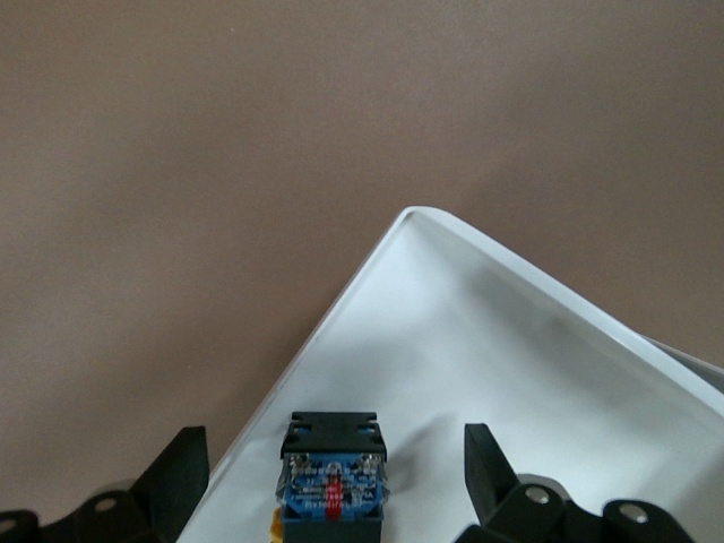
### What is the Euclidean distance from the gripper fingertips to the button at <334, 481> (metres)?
0.024 m.

